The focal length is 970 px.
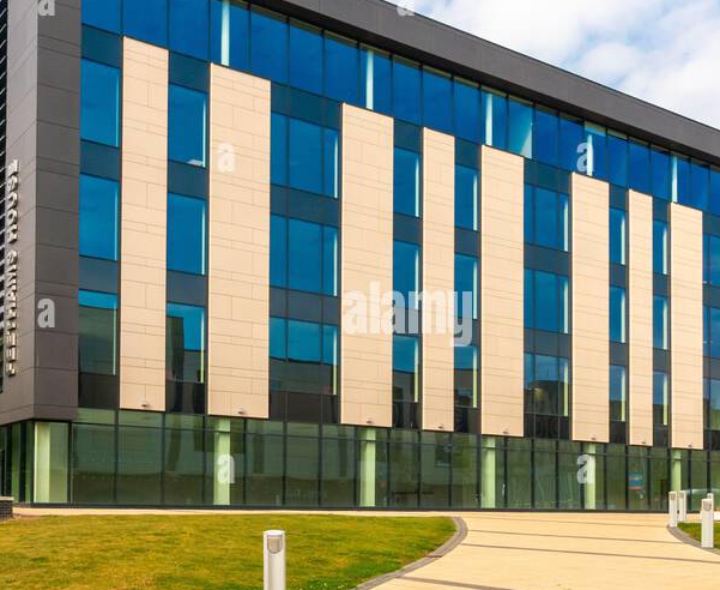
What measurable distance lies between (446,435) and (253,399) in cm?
980

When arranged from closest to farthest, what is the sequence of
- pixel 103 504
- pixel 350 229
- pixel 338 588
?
pixel 338 588
pixel 103 504
pixel 350 229

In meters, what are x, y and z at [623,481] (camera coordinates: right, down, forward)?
(13.34, 9.41, 47.84)

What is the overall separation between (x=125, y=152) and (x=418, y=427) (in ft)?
52.3

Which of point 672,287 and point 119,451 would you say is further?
point 672,287

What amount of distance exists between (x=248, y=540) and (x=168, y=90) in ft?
65.0

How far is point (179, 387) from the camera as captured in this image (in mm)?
33761

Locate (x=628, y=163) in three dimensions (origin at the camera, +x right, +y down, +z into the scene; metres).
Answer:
(13.91, -6.75, 50.16)

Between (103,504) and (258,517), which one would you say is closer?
(258,517)

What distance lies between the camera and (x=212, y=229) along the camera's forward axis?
3522 centimetres

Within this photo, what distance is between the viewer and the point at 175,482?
33446 millimetres

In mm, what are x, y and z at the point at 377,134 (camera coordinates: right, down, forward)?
(779, -6531, 40497)

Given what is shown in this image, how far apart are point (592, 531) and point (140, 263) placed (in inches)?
688

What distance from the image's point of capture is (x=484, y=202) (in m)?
43.6

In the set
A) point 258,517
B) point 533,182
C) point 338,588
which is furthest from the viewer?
point 533,182

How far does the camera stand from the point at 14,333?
32979mm

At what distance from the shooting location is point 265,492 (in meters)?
35.6

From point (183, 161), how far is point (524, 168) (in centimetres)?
1754

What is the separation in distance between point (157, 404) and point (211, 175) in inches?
334

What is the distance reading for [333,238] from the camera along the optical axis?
3826cm

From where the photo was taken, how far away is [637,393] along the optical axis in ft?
160

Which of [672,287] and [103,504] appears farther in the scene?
[672,287]

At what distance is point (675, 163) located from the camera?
2063 inches
